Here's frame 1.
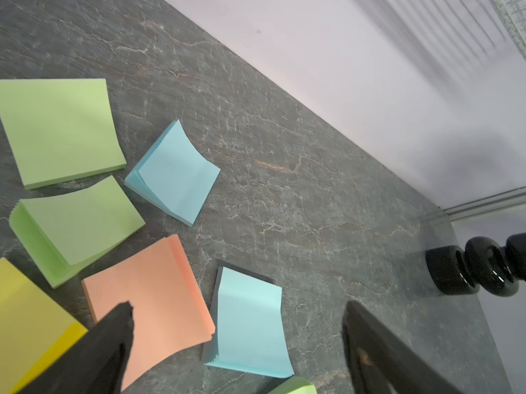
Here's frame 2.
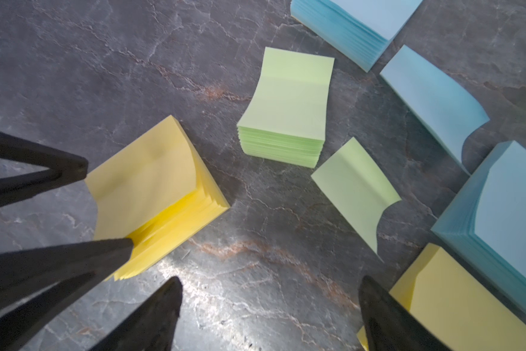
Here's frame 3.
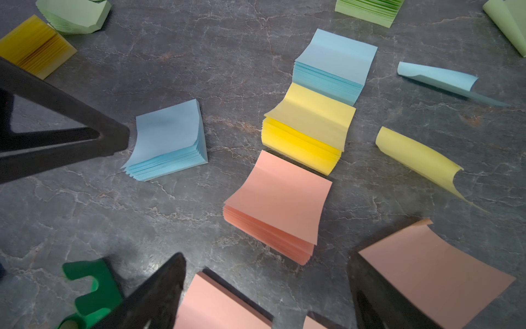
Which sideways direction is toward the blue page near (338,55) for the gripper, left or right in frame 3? right
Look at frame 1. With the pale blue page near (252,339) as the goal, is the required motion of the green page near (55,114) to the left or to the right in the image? right
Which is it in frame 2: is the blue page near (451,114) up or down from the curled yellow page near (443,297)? up
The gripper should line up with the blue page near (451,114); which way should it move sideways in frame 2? right
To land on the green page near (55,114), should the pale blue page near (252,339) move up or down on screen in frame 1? up
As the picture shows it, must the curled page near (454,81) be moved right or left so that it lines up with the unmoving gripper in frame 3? left
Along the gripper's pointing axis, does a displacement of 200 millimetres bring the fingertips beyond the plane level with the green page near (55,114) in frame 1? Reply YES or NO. YES
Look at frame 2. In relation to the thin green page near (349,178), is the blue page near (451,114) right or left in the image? right
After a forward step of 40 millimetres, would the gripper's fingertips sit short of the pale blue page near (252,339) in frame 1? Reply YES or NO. YES
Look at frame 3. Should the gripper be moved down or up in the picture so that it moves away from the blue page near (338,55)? down
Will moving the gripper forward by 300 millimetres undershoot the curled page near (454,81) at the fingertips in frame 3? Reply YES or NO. NO
